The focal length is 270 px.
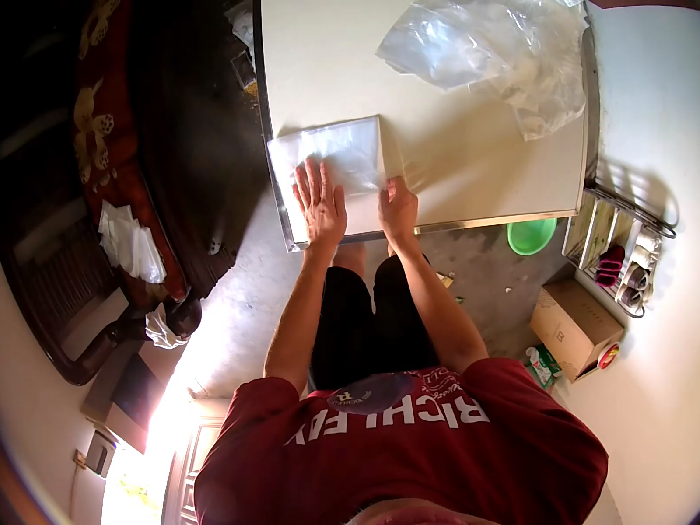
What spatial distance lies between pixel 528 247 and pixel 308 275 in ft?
4.004

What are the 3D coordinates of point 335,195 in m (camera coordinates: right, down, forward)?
(-0.029, -0.127, 0.502)

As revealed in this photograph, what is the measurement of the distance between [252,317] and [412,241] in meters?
1.302

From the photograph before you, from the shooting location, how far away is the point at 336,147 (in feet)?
1.609

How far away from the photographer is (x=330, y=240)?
1.593 ft

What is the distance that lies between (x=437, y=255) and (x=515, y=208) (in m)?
0.728

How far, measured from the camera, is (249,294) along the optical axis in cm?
137.8

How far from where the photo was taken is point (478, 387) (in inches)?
10.64

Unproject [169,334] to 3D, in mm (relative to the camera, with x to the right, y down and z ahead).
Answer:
(-658, 257, 784)

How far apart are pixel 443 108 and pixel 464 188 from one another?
18.6cm

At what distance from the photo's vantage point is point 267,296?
1.456m

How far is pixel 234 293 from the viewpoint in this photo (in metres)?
1.339

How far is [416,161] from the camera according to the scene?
0.513 metres

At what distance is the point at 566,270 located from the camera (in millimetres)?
1258

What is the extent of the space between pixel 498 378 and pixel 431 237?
0.978 metres

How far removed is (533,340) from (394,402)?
1850 millimetres

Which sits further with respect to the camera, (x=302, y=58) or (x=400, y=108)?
(x=400, y=108)

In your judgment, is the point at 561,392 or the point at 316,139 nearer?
the point at 316,139

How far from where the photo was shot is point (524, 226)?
1.144m

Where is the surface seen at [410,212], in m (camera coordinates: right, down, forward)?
(0.106, -0.088, 0.458)
